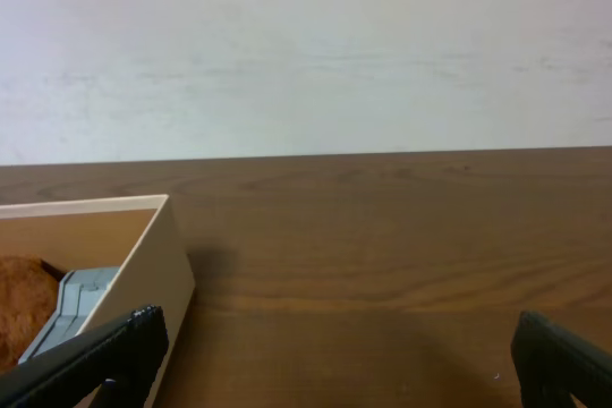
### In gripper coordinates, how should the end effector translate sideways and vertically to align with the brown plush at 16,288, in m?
Left: 0.220 m, down: 0.087 m

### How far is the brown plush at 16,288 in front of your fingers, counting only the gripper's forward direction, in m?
About 0.130 m

